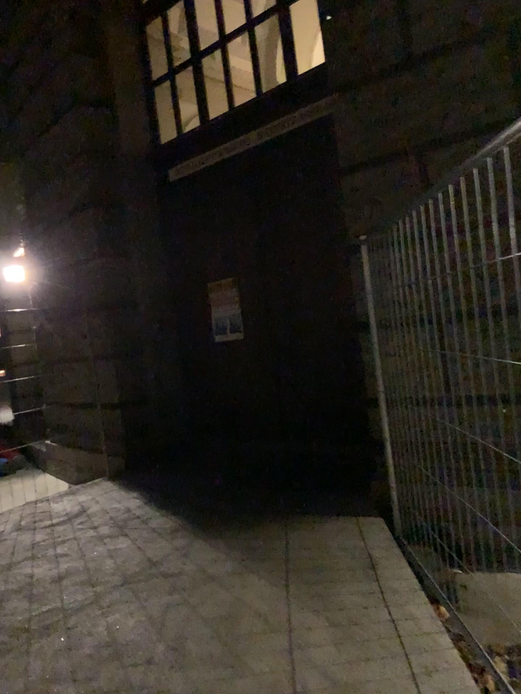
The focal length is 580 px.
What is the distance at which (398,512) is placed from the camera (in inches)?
128

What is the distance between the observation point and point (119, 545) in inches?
143

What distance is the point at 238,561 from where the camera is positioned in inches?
125

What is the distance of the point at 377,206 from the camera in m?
3.64

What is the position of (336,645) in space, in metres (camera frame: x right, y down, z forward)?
(0.31, 1.23, 2.32)

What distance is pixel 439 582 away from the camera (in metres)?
2.64

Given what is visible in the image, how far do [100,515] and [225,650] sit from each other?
213cm

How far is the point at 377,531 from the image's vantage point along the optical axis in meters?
3.31

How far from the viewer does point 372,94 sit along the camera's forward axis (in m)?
3.61

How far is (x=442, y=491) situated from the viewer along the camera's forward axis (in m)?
2.50

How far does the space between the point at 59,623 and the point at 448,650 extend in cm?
177

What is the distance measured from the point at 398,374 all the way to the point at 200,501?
1980 millimetres

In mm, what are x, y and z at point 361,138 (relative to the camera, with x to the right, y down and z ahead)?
(648, -1284, 3691)

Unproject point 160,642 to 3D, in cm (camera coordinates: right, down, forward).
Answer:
(-43, 131, 250)

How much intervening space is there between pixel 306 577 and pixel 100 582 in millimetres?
1133

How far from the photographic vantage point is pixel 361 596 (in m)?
2.64
